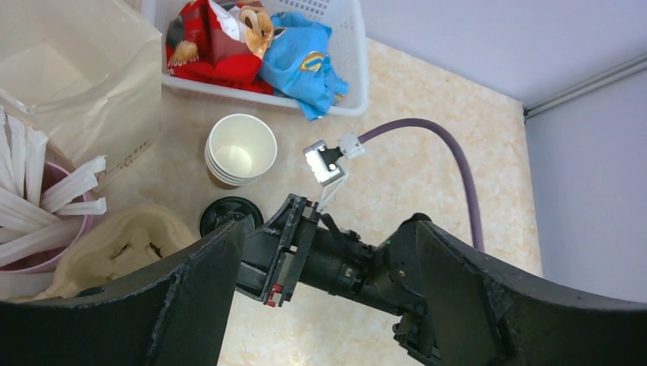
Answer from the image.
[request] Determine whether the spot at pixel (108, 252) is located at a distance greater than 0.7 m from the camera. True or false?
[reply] False.
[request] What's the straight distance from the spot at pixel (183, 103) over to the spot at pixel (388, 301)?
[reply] It comes to 45.0 cm.
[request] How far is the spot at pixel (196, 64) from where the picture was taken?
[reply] 44.1 cm or so.
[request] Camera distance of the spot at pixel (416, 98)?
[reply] Somewhere near 77.7 cm.
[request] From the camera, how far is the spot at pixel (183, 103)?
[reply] Close to 53.4 cm.
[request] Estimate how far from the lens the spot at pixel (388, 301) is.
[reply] Maybe 27.4 cm.
